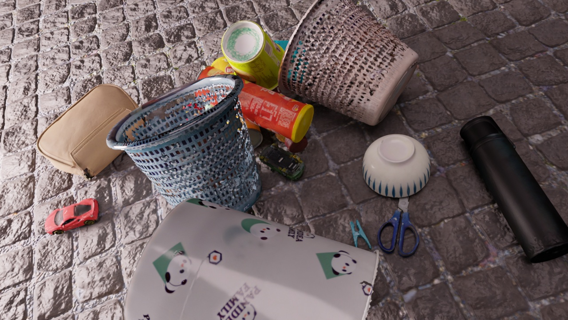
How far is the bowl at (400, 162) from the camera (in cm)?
70.0
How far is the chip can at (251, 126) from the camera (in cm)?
83.9
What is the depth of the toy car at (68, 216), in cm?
77.5
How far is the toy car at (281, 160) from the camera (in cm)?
75.9
